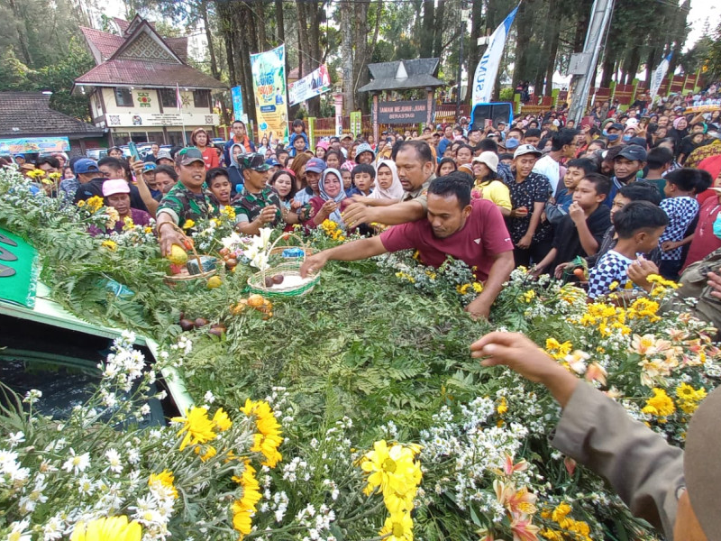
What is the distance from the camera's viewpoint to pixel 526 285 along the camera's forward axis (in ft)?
8.91

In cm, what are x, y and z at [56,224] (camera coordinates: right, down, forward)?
(-202, -31, 245)

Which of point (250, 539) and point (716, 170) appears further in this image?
point (716, 170)

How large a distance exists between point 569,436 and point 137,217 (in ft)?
13.3

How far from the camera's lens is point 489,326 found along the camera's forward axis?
212 centimetres

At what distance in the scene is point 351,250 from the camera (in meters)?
2.68

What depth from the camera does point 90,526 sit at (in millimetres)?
597

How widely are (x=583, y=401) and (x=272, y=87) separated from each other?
41.8 ft

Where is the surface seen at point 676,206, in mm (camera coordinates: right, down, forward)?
(2887, -588, 3982)

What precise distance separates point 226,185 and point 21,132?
2581cm

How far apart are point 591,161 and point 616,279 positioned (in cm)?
214

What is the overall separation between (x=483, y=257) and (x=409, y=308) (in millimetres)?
790

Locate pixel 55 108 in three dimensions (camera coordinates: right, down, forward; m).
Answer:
(-23.03, -12.20, 27.90)

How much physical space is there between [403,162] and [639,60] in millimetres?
38958

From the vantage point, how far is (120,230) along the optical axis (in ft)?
11.0

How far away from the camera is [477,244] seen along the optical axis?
268cm

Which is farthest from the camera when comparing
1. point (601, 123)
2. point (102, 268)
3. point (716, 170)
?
point (601, 123)

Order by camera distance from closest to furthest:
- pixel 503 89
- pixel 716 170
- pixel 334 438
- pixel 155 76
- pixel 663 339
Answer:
1. pixel 334 438
2. pixel 663 339
3. pixel 716 170
4. pixel 155 76
5. pixel 503 89

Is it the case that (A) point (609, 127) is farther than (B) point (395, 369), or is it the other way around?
(A) point (609, 127)

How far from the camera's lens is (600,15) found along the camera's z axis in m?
7.88

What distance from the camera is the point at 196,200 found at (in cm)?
383

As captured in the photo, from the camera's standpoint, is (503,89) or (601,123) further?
(503,89)

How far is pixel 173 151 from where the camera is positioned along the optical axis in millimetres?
8220
